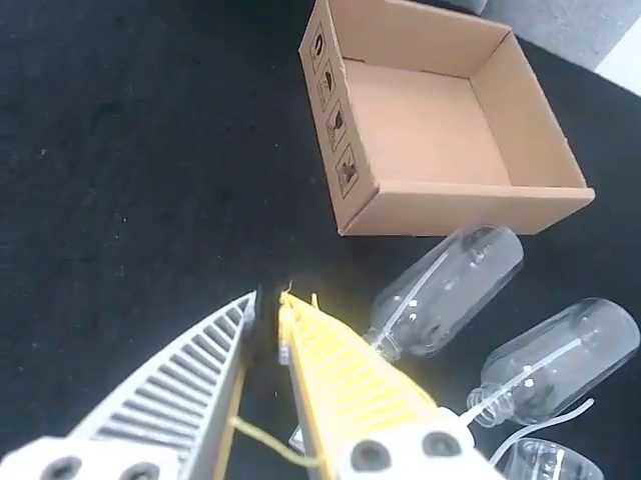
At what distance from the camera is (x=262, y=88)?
0.301 meters

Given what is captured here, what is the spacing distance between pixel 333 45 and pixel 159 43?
110 millimetres

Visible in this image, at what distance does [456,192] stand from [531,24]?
265 mm

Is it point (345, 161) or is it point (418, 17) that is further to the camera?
point (418, 17)

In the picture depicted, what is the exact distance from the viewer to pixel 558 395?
0.743 feet

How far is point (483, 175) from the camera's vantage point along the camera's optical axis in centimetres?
32.8

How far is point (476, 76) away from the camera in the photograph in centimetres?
37.1

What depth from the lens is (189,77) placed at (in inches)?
11.24

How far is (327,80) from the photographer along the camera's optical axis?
0.284m

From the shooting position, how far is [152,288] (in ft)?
0.714

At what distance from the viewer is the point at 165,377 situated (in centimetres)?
9.2

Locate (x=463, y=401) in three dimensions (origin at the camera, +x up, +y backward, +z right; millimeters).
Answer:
(-87, -241, 81)

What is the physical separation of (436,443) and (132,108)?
0.807 ft

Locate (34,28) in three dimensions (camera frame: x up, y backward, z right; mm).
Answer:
(122, -266, -161)

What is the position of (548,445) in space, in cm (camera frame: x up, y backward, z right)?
(-10.4, -22.6, 11.8)

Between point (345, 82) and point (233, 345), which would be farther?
point (345, 82)

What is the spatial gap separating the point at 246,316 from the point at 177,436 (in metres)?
0.041

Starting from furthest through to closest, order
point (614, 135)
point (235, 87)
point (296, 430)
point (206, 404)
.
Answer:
point (614, 135), point (235, 87), point (296, 430), point (206, 404)

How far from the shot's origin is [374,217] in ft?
0.827

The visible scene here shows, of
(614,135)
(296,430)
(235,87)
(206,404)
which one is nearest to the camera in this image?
(206,404)

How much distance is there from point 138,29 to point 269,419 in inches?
9.75

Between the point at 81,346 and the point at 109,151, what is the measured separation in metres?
0.105

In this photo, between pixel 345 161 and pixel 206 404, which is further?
pixel 345 161
